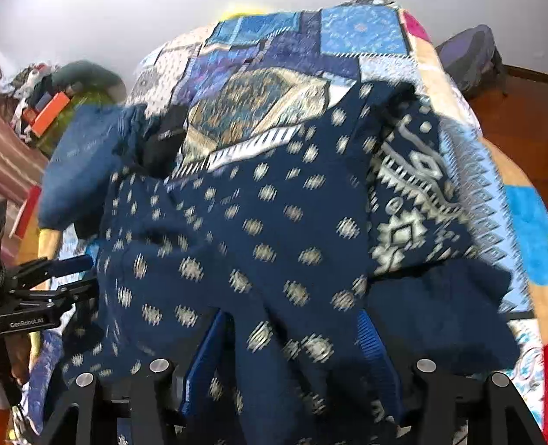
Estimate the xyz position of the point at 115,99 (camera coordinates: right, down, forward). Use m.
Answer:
(-1.096, -0.875, 1.480)

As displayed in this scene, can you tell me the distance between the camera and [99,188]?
32.9 cm

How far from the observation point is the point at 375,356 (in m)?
0.080

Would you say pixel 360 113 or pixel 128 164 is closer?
pixel 360 113

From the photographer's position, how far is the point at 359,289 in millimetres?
129

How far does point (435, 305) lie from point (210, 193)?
0.176 meters

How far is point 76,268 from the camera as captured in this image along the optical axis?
0.238 metres

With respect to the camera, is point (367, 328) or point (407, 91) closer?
point (367, 328)

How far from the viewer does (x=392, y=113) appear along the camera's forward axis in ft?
0.593

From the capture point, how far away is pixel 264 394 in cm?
8.6

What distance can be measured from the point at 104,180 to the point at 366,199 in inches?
13.55

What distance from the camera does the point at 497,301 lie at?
119 mm

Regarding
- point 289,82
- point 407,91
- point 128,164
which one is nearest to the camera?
point 407,91

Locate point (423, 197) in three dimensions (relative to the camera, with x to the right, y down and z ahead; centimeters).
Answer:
(10.3, -1.9, 16.4)

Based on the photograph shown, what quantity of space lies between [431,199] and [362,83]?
0.331ft

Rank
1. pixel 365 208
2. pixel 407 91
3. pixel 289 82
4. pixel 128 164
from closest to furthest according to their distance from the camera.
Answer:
1. pixel 365 208
2. pixel 407 91
3. pixel 128 164
4. pixel 289 82

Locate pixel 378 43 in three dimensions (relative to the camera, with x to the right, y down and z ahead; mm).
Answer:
(223, -406, 467)

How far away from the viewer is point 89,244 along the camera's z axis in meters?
0.432

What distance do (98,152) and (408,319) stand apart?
0.456 metres

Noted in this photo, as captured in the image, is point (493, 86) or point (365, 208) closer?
point (365, 208)

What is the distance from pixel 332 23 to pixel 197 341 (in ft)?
2.227

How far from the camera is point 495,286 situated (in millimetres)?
120

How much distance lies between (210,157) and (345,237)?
0.240m
